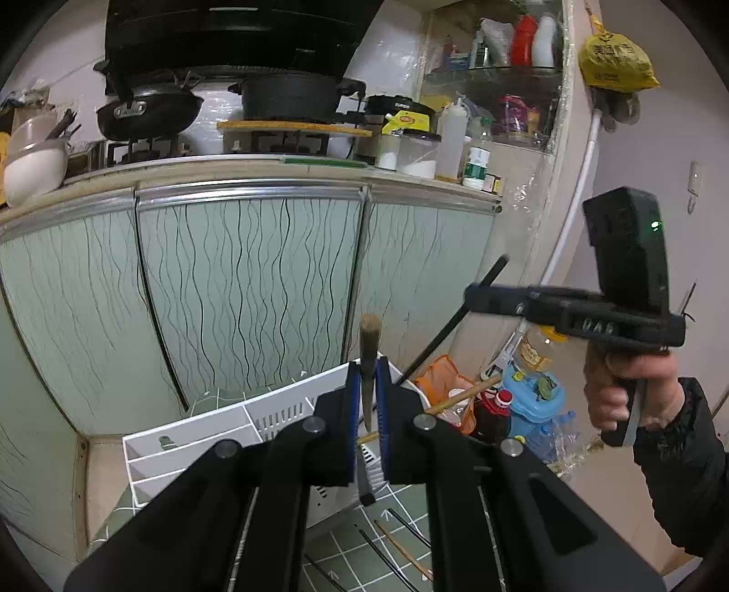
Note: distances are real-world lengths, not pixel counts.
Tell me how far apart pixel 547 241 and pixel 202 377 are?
3.182ft

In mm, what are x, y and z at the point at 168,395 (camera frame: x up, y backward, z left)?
(-235, -555, 499)

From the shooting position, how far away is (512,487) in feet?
0.162

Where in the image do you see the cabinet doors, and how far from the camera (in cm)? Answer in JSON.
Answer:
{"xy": [246, 292], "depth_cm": 53.7}

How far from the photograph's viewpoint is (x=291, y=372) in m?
0.701

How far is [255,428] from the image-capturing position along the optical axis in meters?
0.172

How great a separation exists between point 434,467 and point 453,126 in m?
0.799

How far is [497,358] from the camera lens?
805 millimetres

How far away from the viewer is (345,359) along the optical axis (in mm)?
742

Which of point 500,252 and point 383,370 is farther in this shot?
point 500,252

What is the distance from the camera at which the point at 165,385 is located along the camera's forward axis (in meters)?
0.541

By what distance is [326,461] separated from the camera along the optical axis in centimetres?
6.9

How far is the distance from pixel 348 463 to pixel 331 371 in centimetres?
16.9

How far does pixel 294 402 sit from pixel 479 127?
0.833m

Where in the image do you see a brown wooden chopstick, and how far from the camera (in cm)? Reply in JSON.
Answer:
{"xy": [368, 355], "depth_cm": 10.6}

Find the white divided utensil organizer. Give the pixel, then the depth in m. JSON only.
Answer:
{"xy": [192, 437], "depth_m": 0.152}

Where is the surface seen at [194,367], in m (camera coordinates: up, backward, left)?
(-0.153, -0.560, 0.402)

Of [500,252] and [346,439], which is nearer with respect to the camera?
[346,439]

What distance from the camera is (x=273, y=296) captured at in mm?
571

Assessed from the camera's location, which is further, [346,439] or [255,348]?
[255,348]
